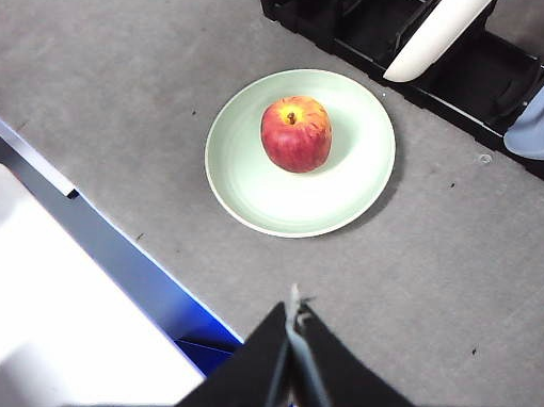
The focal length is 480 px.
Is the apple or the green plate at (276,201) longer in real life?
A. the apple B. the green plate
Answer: B. the green plate
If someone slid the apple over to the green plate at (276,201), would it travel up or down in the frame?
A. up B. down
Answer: B. down
